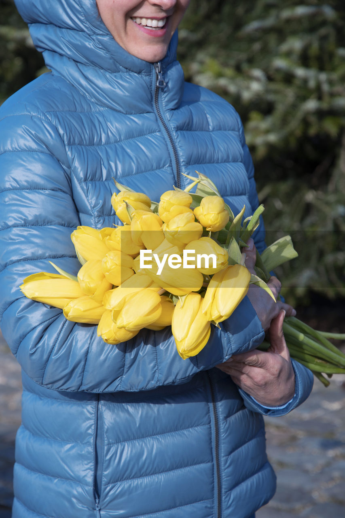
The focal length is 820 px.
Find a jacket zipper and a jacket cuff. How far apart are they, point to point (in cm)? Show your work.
Jacket zipper: at (163, 122), depth ~ 109.2 cm
Jacket cuff: at (293, 403), depth ~ 105.7 cm
Difference across the image ~ 40.3 cm
Depth difference = 109.2 - 105.7 = 3.5 cm
Total distance = sqrt(difference across the image**2 + depth difference**2) = sqrt(40.3**2 + 3.5**2) = 40.5 cm
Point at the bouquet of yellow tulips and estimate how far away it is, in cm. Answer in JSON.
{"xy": [173, 272], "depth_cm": 84.8}
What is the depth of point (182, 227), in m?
0.846
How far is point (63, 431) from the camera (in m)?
1.000
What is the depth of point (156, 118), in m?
1.089
